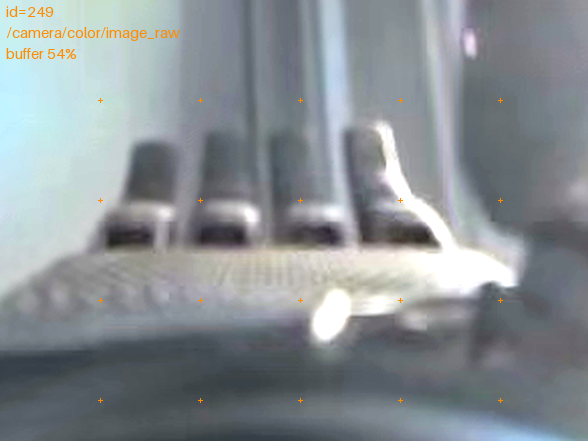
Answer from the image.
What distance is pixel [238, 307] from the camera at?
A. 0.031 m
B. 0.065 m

B. 0.065 m

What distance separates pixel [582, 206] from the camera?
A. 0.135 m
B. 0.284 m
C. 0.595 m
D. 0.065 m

D. 0.065 m

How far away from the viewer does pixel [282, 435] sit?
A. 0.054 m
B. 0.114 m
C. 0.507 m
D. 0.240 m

A. 0.054 m

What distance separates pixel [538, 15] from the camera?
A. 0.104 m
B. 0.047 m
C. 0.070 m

C. 0.070 m

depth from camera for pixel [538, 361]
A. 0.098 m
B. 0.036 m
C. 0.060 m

C. 0.060 m

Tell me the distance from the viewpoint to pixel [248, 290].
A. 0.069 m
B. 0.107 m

A. 0.069 m

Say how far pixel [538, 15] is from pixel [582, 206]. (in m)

0.023 m.

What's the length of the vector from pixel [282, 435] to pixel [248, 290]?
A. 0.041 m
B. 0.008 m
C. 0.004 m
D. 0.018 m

D. 0.018 m

